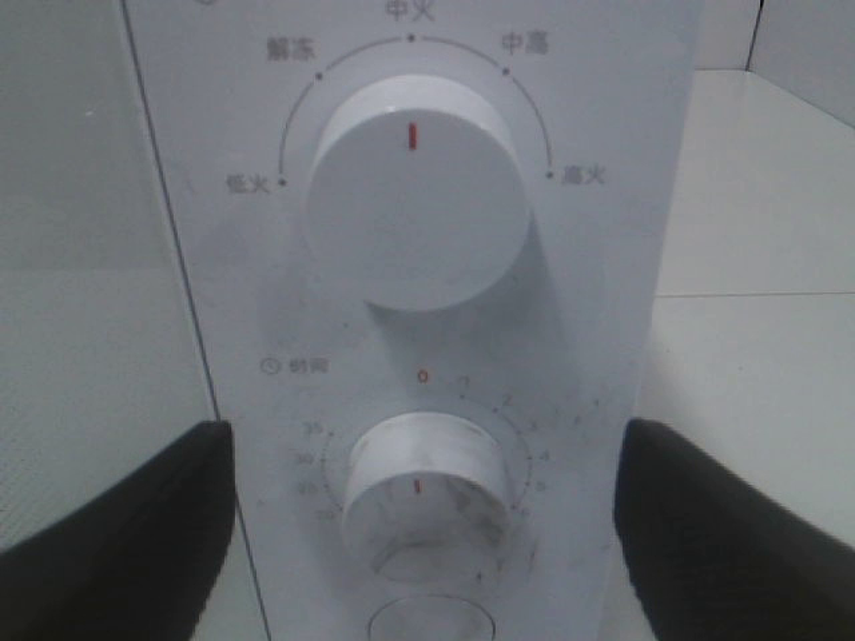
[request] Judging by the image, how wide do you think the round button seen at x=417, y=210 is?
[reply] 0.035 meters
